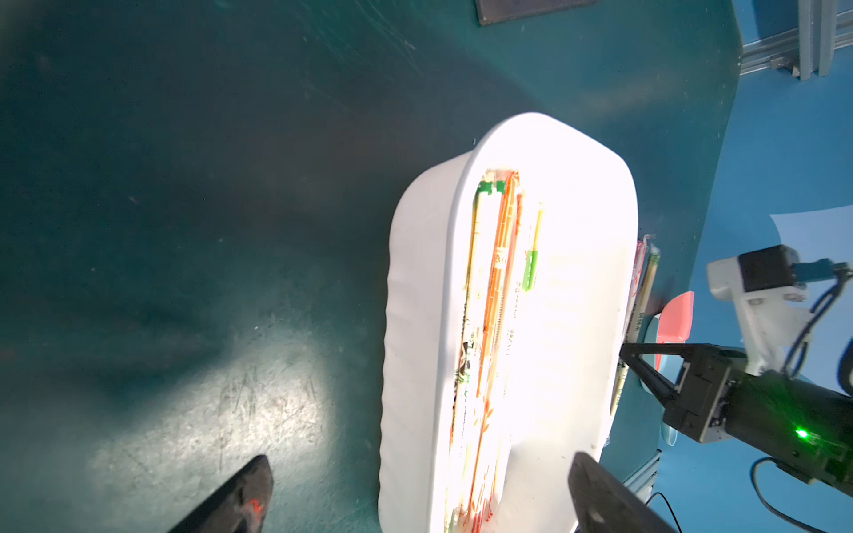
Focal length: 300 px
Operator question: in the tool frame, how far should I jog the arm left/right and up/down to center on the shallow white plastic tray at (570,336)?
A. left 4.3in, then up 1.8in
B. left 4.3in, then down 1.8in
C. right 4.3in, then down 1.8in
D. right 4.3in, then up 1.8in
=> C. right 4.3in, then down 1.8in
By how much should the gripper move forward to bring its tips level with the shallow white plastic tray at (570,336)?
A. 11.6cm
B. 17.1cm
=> A. 11.6cm
